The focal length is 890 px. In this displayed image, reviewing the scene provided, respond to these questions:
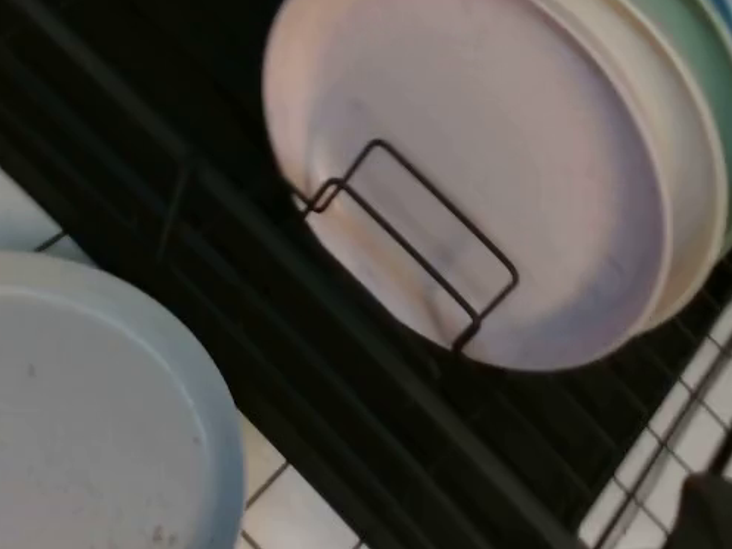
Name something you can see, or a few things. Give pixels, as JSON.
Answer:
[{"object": "rack", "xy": [140, 178]}]

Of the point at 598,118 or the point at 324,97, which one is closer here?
the point at 598,118

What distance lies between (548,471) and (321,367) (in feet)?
0.445

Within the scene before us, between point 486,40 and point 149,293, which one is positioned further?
point 149,293

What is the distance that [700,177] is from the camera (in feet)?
1.134

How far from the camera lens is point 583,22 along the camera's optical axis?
0.322 metres

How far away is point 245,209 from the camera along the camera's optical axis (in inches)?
13.28

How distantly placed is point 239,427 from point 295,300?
7.8cm

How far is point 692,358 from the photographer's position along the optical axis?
546 mm

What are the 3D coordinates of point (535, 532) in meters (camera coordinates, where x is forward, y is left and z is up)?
(0.452, -0.086, -0.132)

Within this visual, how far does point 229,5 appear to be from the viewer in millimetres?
515

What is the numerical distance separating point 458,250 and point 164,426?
6.31 inches

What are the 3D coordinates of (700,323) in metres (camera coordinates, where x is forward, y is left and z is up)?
(0.553, -0.208, -0.030)

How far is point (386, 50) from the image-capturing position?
38.3 centimetres

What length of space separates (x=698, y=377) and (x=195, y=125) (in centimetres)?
34.0

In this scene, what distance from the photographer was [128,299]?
16.38 inches

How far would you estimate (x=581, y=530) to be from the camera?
19.04 inches
